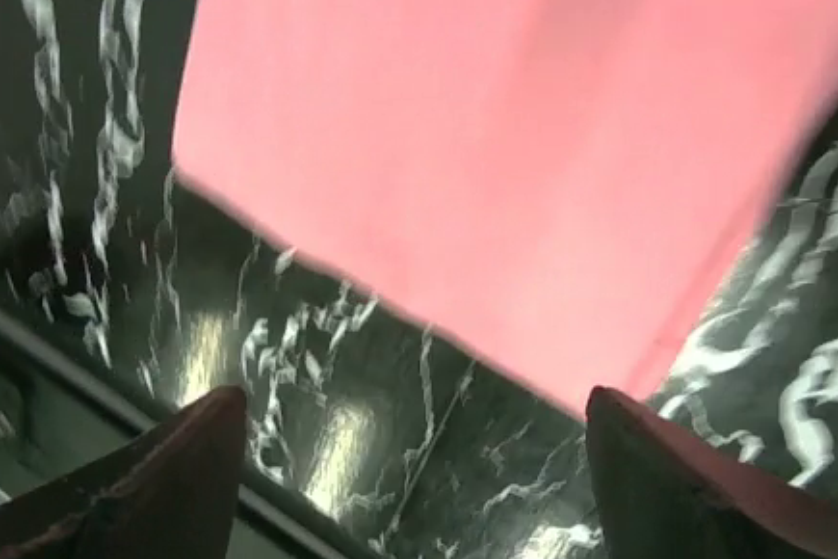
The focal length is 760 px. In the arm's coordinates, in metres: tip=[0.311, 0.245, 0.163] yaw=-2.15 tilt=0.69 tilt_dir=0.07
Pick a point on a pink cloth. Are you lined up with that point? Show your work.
Pink cloth: at (511, 76)
Where the gripper would land, going straight down: (588, 249)
Offset right in the image ≈ -0.029 m
Offset up in the image ≈ 0.057 m
Image right, in the arm's axes = (cos(yaw), sin(yaw)) = (cos(-2.15), sin(-2.15)) = (-0.547, -0.837)
Image up, in the arm's axes = (-sin(yaw), cos(yaw)) = (0.837, -0.547)
Move = offset right × image right + offset up × image up = -0.029 × (-0.547, -0.837) + 0.057 × (0.837, -0.547) = (0.064, -0.007) m
Goal = tip + move = (0.311, 0.245) + (0.064, -0.007) = (0.375, 0.238) m
Distance to move = √(0.064² + (-0.007)²) = 0.064 m
Lined up (within 0.02 m)? 0.064 ≥ 0.02, so no
